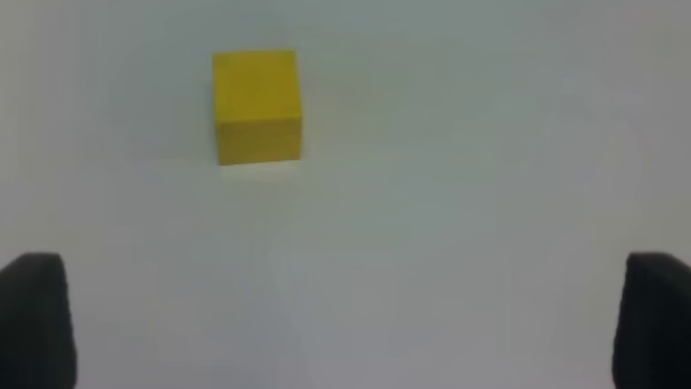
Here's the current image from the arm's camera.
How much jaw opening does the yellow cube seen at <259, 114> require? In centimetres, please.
Approximately 3.9 centimetres.
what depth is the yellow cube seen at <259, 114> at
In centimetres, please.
Approximately 37.6 centimetres.
